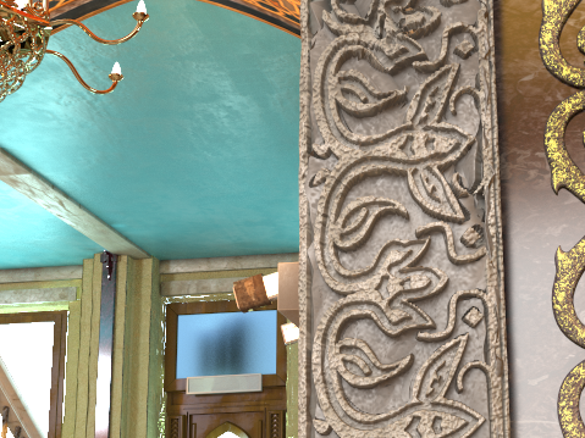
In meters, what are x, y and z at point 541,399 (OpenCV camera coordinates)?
(0.30, 0.22, 1.22)

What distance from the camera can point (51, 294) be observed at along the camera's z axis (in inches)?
524

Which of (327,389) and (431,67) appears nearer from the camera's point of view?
(327,389)

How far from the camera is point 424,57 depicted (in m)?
1.27

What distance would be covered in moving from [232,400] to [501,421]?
1185 centimetres

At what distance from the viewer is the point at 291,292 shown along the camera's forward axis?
18.2 feet

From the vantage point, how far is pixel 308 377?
3.92 feet

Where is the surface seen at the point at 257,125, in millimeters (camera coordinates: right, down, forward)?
(-286, -766, 8743)

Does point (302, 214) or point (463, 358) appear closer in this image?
point (463, 358)

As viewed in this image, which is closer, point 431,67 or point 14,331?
point 431,67

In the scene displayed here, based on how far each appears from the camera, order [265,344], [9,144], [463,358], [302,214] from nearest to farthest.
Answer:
[463,358] → [302,214] → [9,144] → [265,344]

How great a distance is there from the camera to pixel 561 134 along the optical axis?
4.27 feet

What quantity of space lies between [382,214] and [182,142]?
801 cm

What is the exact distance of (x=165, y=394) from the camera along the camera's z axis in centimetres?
1291

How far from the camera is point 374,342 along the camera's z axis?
119 cm

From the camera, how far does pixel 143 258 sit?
12.8 metres

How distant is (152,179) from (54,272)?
3754mm

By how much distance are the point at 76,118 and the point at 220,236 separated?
3668mm

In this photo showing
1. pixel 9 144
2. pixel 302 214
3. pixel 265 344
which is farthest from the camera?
pixel 265 344

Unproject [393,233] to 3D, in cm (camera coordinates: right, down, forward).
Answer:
(12, 2, 122)

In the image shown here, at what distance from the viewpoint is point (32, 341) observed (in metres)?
13.4

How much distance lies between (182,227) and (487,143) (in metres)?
10.6

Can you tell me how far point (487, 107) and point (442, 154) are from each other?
8 centimetres
